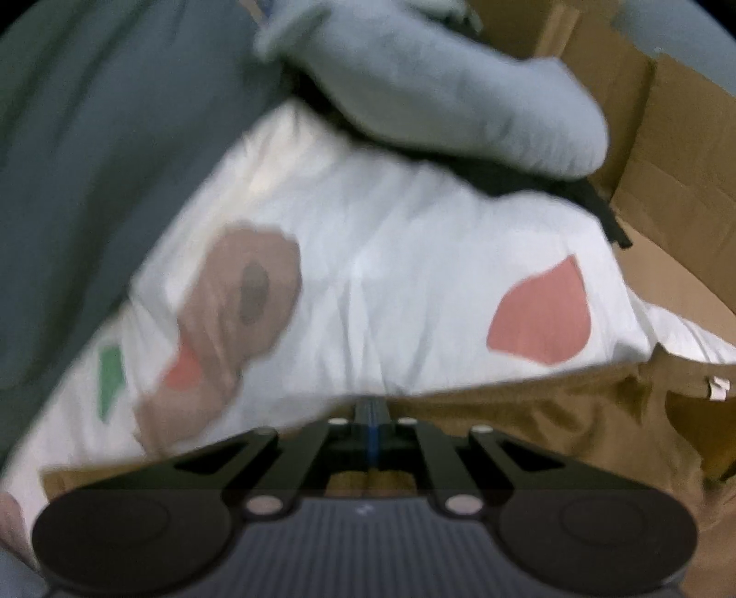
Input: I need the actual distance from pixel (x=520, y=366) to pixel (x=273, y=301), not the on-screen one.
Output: Approximately 128 mm.
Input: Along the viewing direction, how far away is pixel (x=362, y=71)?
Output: Approximately 153 mm.
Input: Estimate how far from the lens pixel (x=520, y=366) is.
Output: Approximately 152 mm.
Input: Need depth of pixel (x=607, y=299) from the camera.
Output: Approximately 172 mm.
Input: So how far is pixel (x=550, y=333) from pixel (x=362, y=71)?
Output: Approximately 175 mm.
